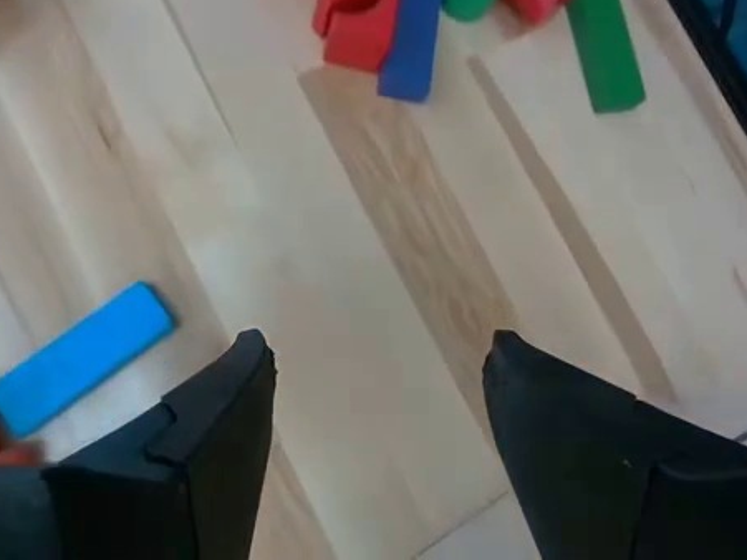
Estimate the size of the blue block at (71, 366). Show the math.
Physical span ≈ 7.5 cm
Opposite edges: (0, 416), (160, 304)
Span in pixels = √((160 − 0)² + (416 − 304)²) = 195 px
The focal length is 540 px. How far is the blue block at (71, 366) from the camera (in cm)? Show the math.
Distance = focal length × physical span ÷ span in pixels = 540 × 7.5 ÷ 195 = 20.8 cm
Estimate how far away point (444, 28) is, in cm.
29.0
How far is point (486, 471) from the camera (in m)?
0.255
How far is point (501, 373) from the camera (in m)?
0.095
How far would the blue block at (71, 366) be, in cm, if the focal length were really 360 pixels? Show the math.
Distance = focal length × physical span ÷ span in pixels = 360 × 7.5 ÷ 195 = 13.8 cm
